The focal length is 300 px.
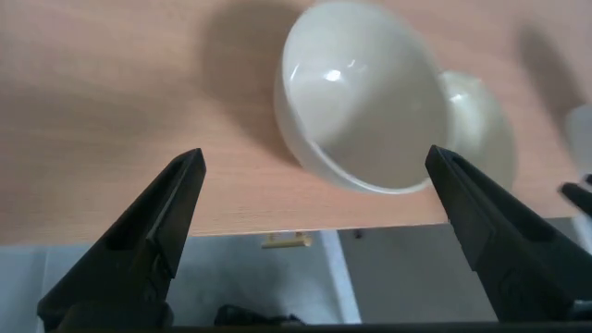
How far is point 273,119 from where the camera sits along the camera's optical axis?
232 mm

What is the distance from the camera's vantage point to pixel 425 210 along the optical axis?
27.4 centimetres

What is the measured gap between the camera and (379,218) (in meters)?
0.248

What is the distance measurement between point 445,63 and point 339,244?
788mm

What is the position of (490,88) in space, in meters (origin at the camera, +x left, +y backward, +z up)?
(-0.268, -0.408, 0.112)

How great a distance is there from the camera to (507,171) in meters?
0.346

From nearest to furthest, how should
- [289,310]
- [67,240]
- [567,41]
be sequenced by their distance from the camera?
1. [67,240]
2. [567,41]
3. [289,310]

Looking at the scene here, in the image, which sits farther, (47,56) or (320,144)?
(320,144)

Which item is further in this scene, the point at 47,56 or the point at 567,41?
the point at 567,41

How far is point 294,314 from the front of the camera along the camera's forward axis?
38.95 inches

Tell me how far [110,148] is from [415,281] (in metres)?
0.748

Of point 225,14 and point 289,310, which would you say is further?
point 289,310

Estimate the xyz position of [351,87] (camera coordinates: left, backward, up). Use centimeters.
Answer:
(-4.9, -25.9, 7.1)

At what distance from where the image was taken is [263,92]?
0.237 metres

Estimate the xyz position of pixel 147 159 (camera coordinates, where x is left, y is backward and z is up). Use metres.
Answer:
(0.089, -0.182, 0.006)

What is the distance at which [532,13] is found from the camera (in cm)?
58.0

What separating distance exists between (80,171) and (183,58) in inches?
4.04

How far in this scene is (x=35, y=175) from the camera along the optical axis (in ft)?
0.509

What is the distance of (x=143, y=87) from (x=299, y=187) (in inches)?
4.91

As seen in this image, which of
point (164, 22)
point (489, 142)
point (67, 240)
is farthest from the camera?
point (489, 142)

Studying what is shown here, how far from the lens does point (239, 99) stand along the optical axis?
225mm

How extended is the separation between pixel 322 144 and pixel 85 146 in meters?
0.160

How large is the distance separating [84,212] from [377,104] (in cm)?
22.1
